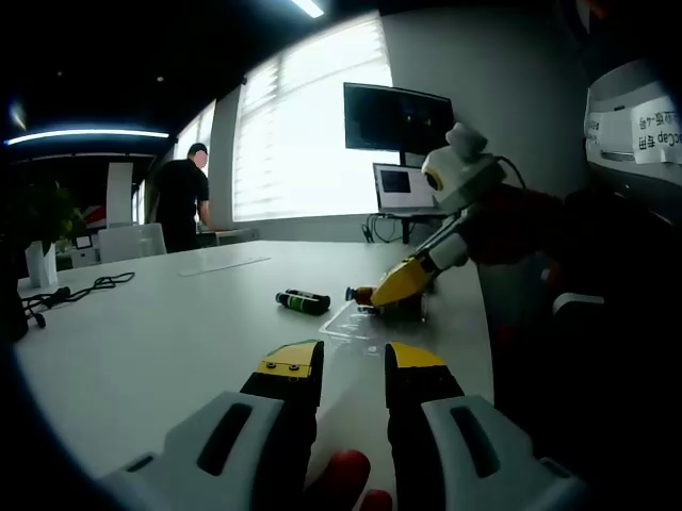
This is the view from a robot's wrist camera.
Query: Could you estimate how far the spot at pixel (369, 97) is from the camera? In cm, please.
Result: 100.6 centimeters
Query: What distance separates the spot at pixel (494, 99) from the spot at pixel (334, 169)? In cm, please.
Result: 137.2 centimeters
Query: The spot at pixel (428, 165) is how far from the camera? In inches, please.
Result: 8.4 inches
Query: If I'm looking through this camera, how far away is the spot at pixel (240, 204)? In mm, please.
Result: 2455 millimeters
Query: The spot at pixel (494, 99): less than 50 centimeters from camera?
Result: no
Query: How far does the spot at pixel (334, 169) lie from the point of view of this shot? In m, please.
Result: 1.756 meters
